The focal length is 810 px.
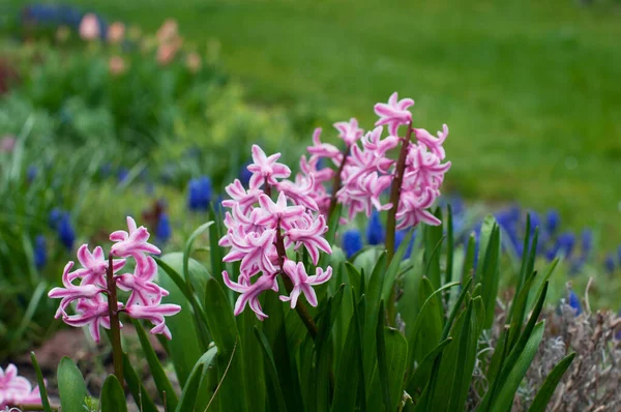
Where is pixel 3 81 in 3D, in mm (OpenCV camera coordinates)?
(-2912, -1184, 7684)

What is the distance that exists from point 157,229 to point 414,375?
2108mm

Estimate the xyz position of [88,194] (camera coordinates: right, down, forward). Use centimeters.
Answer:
(-112, -6, 409)

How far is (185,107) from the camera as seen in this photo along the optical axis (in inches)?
255

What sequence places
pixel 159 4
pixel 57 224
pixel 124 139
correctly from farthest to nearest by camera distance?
1. pixel 159 4
2. pixel 124 139
3. pixel 57 224

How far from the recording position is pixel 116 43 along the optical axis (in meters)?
7.96

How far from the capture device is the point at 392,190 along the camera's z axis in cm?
170

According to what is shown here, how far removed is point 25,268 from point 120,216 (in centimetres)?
63

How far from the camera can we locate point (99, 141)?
5.68 metres

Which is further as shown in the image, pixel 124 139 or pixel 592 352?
pixel 124 139

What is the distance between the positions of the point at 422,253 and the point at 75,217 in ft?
6.99

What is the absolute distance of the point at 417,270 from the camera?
1922 mm

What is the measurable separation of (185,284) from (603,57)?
32.9 ft

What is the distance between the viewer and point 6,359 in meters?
3.08

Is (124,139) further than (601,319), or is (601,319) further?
(124,139)

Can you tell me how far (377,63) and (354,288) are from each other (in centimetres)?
911

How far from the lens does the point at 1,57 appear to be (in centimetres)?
841

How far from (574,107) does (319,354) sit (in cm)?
787

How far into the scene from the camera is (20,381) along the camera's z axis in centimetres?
182

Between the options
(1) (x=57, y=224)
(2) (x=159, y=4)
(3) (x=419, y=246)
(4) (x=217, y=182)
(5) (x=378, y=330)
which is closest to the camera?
(5) (x=378, y=330)

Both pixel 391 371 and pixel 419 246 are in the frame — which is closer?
pixel 391 371

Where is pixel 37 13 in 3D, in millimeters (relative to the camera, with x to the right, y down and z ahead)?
(-3808, -2681, 11305)

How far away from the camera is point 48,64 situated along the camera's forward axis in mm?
7125
